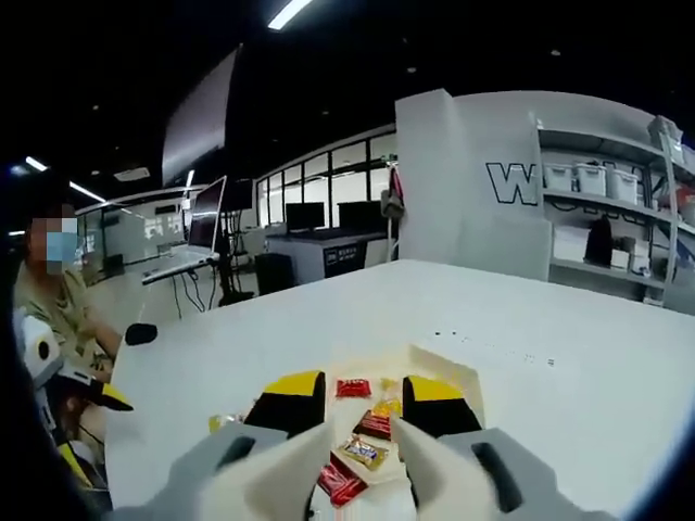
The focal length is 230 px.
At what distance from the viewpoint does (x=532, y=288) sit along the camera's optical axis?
0.64 metres

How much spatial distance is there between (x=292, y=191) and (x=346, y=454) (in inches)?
203.00

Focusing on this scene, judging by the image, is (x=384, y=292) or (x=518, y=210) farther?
(x=518, y=210)

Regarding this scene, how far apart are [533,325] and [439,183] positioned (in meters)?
2.21

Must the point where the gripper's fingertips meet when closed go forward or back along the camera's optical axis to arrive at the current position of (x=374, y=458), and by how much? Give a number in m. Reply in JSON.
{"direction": "forward", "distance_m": 0.034}

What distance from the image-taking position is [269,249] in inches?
108.16

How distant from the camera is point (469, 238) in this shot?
3.206 ft

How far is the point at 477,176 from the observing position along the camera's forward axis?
2.12 meters

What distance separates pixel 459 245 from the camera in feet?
3.32

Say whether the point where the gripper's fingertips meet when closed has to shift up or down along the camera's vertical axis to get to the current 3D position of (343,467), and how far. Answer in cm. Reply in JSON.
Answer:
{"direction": "down", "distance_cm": 12.2}

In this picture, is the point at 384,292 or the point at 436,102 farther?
the point at 436,102

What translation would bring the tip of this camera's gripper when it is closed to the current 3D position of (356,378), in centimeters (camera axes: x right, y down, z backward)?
(-1.6, 8.7, -15.6)

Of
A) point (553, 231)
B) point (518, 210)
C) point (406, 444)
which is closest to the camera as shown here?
point (406, 444)

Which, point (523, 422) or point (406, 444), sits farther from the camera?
point (523, 422)

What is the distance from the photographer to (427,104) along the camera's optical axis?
6.777 ft

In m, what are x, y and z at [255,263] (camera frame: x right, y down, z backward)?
(-1.210, -0.102, -2.457)

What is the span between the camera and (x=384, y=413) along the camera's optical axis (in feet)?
0.69

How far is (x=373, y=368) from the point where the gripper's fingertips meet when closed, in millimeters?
192

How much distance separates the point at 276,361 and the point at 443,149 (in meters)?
2.56

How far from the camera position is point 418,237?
253.3 cm

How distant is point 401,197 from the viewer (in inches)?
99.67

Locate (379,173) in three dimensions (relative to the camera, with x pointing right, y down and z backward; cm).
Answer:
(30.3, -156.7, -338.3)

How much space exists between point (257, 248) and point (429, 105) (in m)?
3.97

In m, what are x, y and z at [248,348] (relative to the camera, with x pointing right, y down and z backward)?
(-0.205, 0.141, -0.367)

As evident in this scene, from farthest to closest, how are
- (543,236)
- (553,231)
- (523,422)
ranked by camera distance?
1. (553,231)
2. (543,236)
3. (523,422)

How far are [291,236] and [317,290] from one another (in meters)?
2.15

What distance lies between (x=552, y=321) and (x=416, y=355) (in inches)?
15.35
